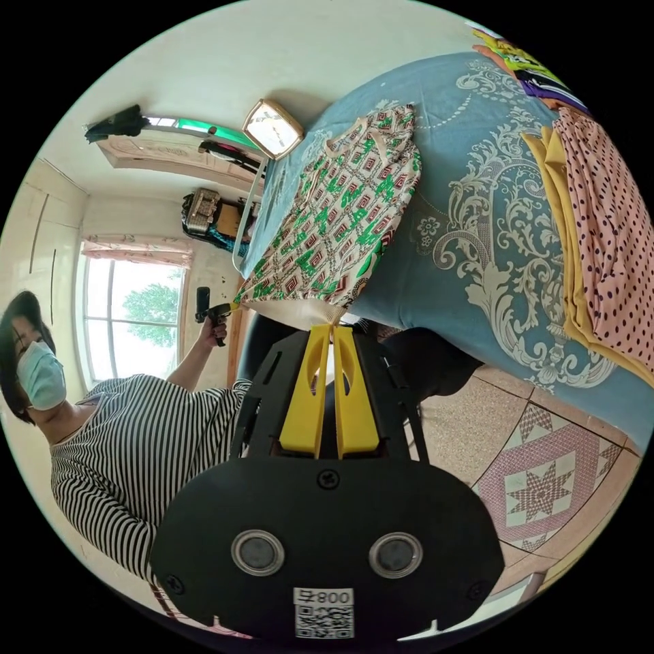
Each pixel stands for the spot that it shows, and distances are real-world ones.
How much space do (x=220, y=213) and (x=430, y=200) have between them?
3.214 metres

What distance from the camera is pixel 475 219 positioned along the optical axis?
0.775 ft

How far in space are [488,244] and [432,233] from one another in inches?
4.36

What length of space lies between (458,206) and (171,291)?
438.8cm

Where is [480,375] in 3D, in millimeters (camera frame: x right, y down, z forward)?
(671, 194, 672)

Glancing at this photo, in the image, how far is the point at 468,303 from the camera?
0.249 metres

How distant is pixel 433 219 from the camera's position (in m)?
0.302

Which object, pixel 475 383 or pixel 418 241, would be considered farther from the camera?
pixel 475 383

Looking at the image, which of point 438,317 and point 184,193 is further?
point 184,193

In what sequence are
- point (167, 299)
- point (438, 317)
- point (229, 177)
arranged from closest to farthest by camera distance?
point (438, 317) → point (229, 177) → point (167, 299)

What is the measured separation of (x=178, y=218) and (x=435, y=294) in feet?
13.701

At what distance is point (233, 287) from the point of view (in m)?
3.602

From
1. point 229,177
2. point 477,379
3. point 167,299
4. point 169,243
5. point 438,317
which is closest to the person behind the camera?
point 438,317

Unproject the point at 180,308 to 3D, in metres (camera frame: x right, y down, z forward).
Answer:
(-2.999, -0.447, 3.138)

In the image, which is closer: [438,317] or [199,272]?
[438,317]

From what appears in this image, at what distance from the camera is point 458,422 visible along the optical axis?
727 mm

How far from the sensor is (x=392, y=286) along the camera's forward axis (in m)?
0.363

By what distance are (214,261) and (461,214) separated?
403.2cm

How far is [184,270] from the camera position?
9.584 feet

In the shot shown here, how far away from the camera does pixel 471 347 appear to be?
25.9 cm

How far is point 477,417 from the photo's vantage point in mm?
658

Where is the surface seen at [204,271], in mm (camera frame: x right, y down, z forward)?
(-2456, -1166, 3148)

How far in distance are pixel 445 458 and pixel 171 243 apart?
450.3 cm
